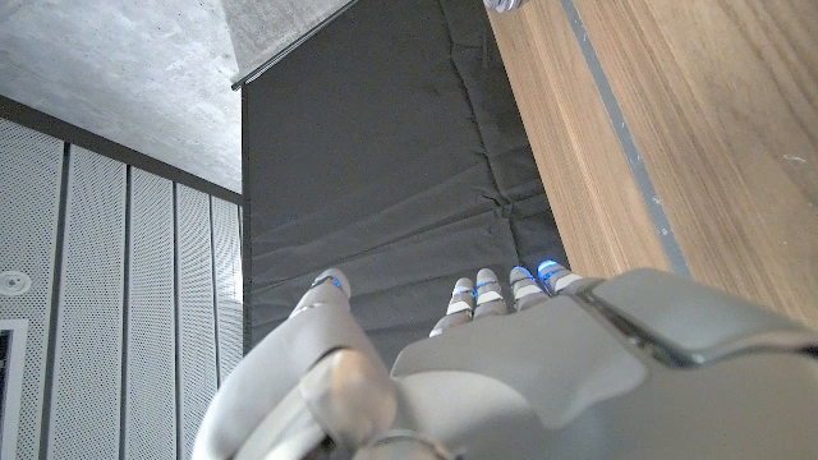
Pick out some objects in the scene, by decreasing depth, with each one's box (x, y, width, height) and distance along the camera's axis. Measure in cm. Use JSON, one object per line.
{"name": "white framed panel", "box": [212, 198, 31, 184], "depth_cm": 173.5}
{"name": "white framed panel", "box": [176, 185, 41, 274], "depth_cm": 139.0}
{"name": "white framed panel", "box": [123, 169, 53, 291], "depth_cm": 117.9}
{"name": "white framed panel", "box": [47, 146, 80, 313], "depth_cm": 100.0}
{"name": "black fabric backdrop", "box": [243, 0, 323, 365], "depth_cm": 75.1}

